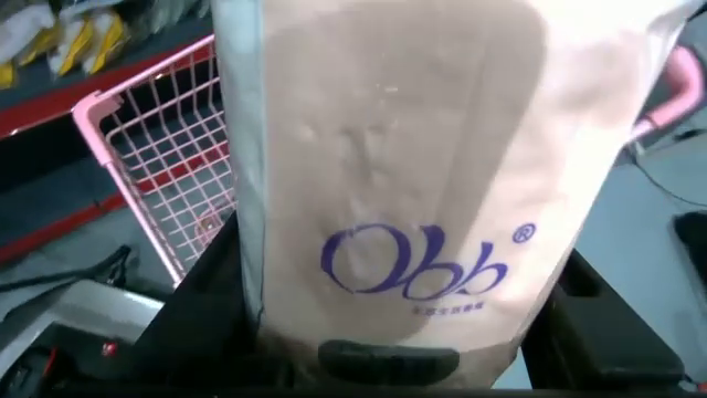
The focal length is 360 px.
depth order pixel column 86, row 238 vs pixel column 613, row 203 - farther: Pixel column 613, row 203.
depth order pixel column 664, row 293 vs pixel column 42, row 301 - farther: Pixel column 664, row 293.
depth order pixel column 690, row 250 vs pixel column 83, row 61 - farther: Pixel column 690, row 250.
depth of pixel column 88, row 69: 630mm.
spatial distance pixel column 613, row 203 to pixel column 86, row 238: 1733mm.
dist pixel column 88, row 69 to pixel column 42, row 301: 512mm.
